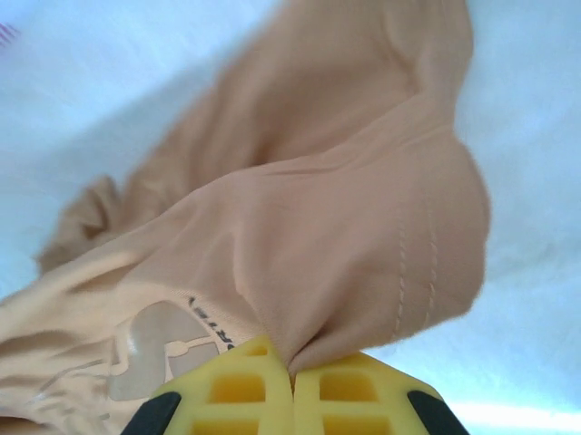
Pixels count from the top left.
whether pixel (108, 147) is farther from the viewer than pixel (376, 139)
yes

From the camera's point of view, which is nearer: pixel (289, 352) or pixel (53, 244)? Answer in a sentence.
Between pixel (289, 352) and pixel (53, 244), the one that comes first in depth is pixel (289, 352).

Give me the depth of pixel (488, 275). (Unit: cm) Tell me briefly.
The range from the camera to pixel (488, 275) is 21.1cm.

Quick one: depth of pixel (88, 184), in cm? Answer in a sentence.
The distance from the camera to pixel (88, 184) comes out to 38.6cm.

